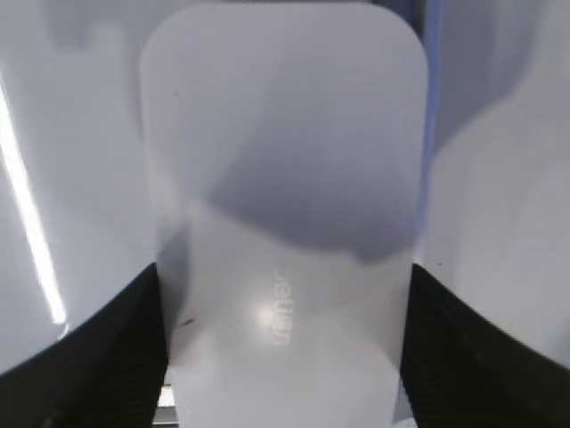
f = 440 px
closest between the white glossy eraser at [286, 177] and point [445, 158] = The white glossy eraser at [286, 177]
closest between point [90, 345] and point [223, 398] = Point [90, 345]
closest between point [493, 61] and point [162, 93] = Point [162, 93]
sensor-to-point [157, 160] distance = 9 centimetres
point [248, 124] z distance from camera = 9 centimetres
